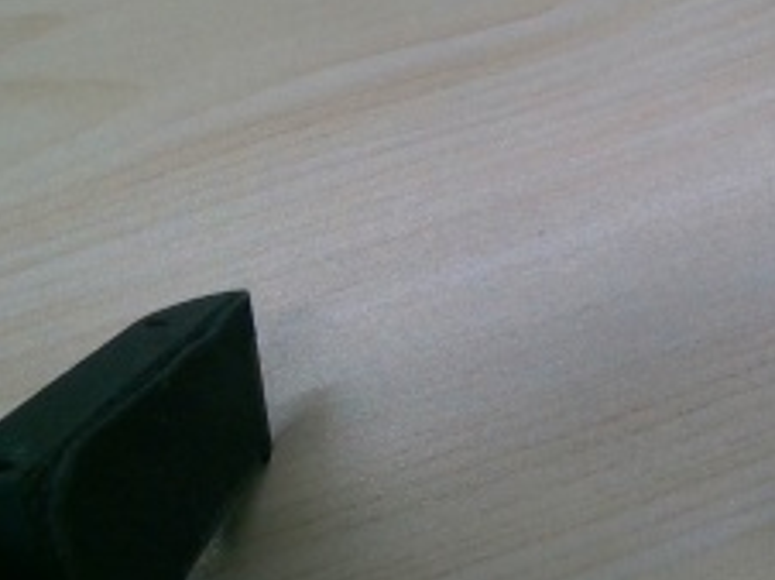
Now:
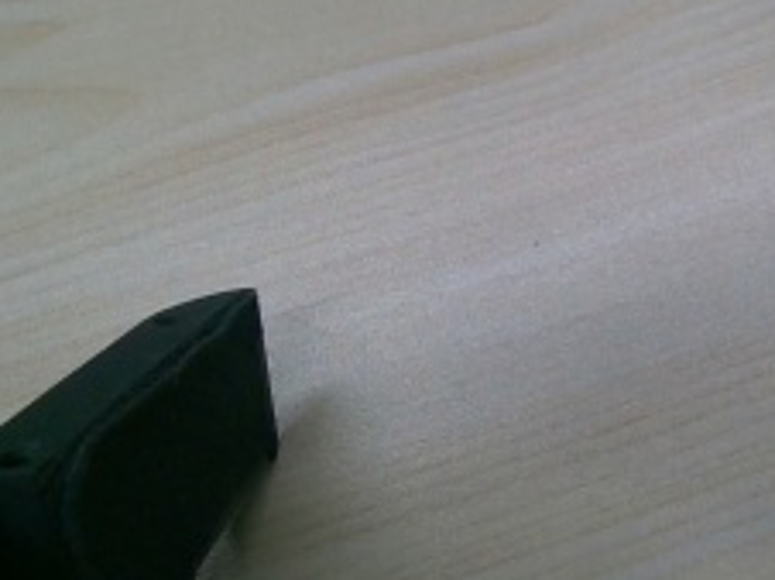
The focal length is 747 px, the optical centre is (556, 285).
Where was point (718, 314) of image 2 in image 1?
[723, 301]
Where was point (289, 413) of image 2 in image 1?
[296, 404]
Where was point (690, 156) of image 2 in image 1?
[694, 145]
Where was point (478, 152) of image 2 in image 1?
[481, 143]
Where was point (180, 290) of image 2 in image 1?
[184, 281]
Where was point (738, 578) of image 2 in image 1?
[746, 563]
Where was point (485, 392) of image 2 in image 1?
[491, 382]
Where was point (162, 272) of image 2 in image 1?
[167, 264]
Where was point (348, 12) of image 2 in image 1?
[349, 3]
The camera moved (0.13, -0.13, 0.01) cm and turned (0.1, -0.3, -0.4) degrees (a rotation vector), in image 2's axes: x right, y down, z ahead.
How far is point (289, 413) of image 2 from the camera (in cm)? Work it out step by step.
In image 1: (296, 404)
Lens distortion: small
Corrected for the turn = (296, 404) rotated by (-0.1, 0.3, 0.4) degrees = (299, 403)
Disparity in x = 299 - 289 = 10 px
Pixels from centre = 299 - 556 = -257 px
Depth = (focal length * move right - pixels from centre * move ahead) / disparity = (747 * 0.13 - (-257) * 0.01) / 10 = (97.11 - (-2.57)) / 10 = 99.68 / 10 = 10.0 cm
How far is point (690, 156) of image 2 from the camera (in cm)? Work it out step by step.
In image 1: (694, 145)
Lens distortion: small
Corrected for the turn = (694, 145) rotated by (-0.1, 0.3, 0.4) degrees = (699, 147)
Disparity in x = 699 - 690 = 9 px, too small to triangulate
Estimated depth: about 12.1 cm
